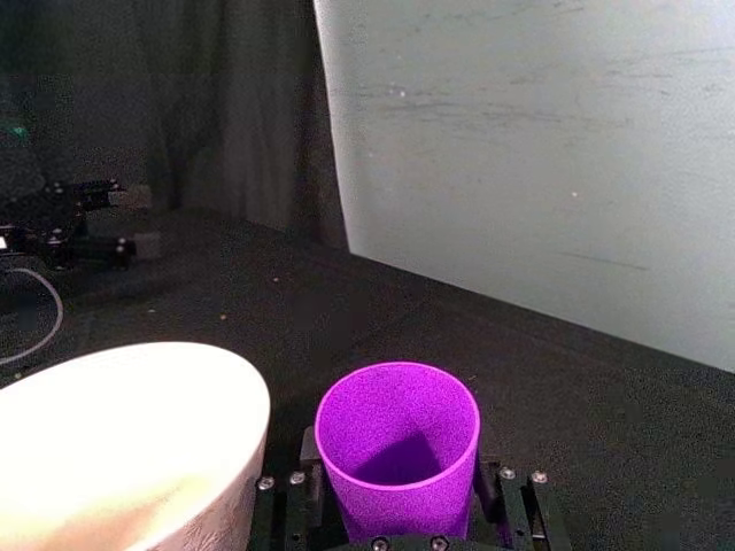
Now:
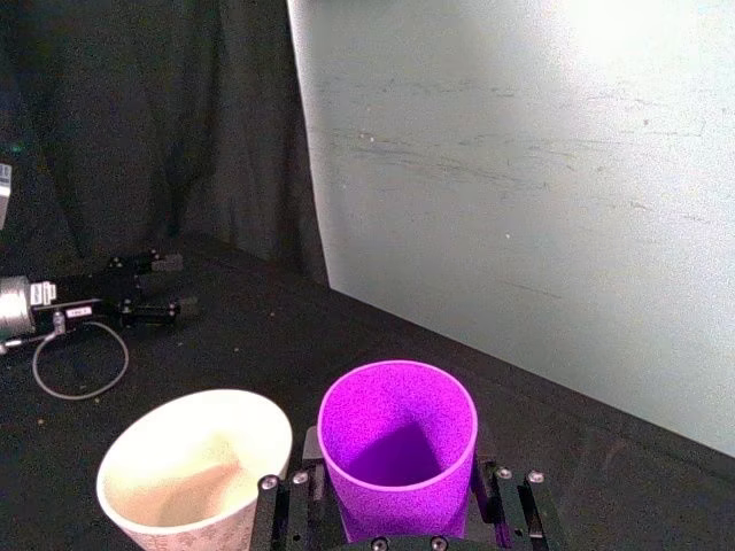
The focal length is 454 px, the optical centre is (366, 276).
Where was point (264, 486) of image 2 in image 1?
on the gripper
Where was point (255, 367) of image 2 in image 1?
[247, 339]
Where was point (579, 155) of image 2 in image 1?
[677, 73]
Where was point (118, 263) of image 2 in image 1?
[58, 188]
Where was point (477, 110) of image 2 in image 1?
[534, 36]
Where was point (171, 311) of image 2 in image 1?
[120, 247]
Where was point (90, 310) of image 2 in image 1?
[4, 243]
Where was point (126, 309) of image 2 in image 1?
[54, 239]
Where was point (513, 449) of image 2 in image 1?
[647, 453]
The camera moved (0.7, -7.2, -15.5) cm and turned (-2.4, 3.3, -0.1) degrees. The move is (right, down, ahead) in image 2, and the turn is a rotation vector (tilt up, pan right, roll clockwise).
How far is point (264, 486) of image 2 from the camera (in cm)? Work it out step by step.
In image 1: it moves with the camera, so can't triangulate
Depth ≈ 13.5 cm
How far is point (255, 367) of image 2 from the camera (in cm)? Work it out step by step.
In image 1: (247, 339)
Lens distortion: small
With the camera's turn undone = (247, 339) rotated by (2.4, -3.3, 0.1) degrees = (219, 320)
Disparity in y = 320 − 367 = -47 px
Pixels from centre = 320 − 276 = 44 px
Depth = (focal length × move down − pixels from centre × move ahead) / disparity = (454 × (-7.2) − 44 × (-15.5)) / (-47) = (-3268.8 − (-682)) / (-47) = -2586.8 / (-47) = 55.0 cm
